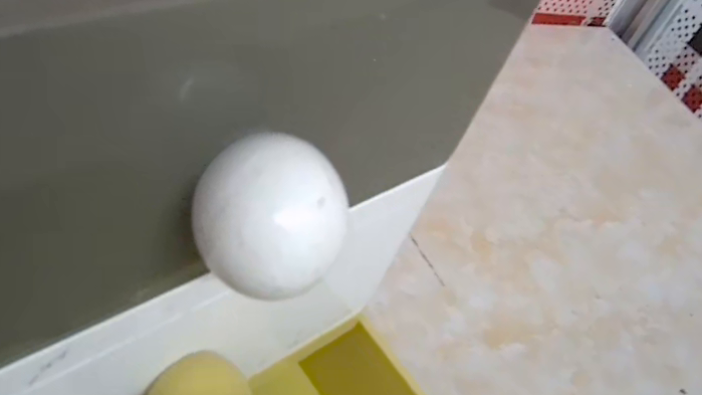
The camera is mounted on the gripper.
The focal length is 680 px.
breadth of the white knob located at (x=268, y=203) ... 2.7 centimeters
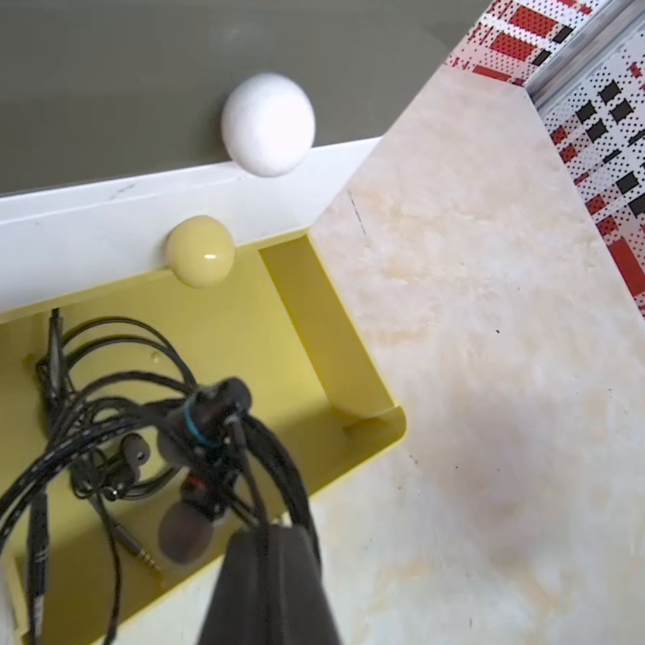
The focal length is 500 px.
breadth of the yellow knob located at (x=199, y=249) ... 2.7 centimeters
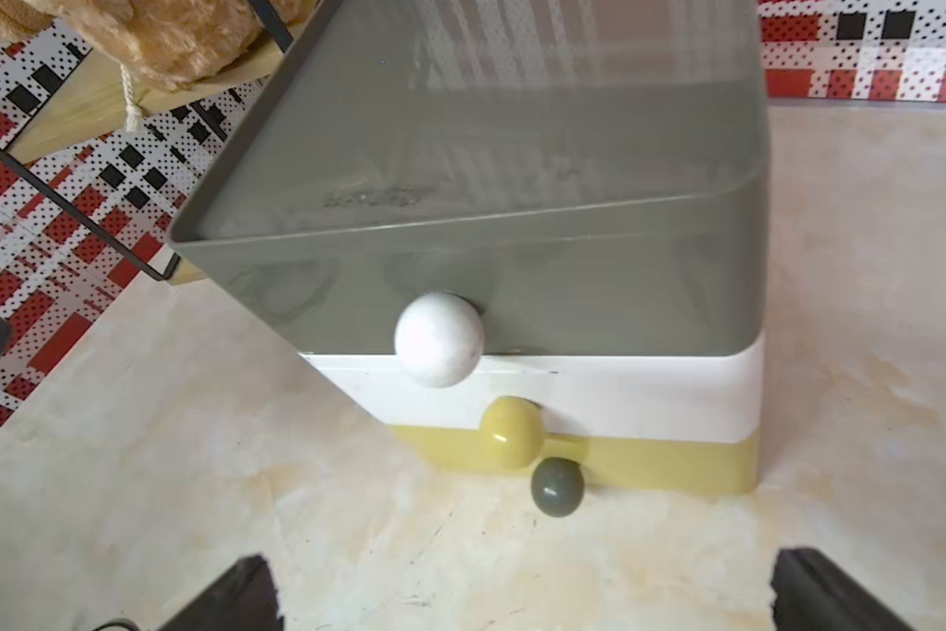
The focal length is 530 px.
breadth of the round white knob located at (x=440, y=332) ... 2.8 centimeters
